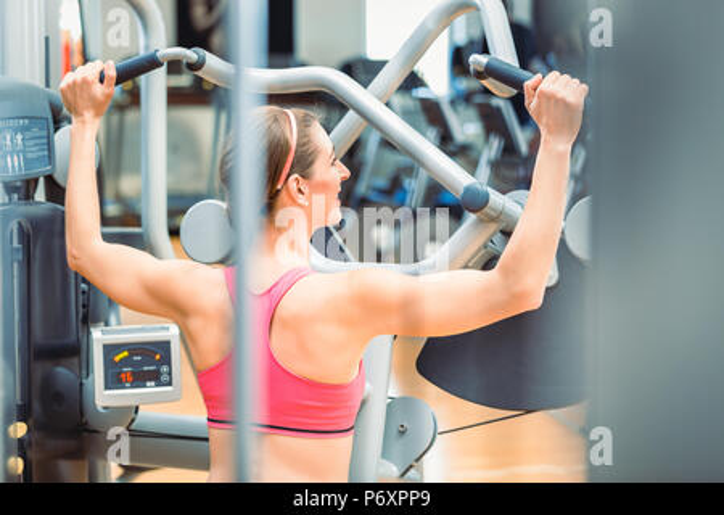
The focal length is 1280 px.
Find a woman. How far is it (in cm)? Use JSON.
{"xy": [298, 295], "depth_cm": 224.9}
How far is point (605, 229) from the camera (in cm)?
230.6
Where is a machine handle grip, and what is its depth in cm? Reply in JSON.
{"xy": [497, 71], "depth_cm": 227.4}
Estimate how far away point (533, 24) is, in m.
2.659
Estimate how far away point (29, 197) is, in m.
2.729
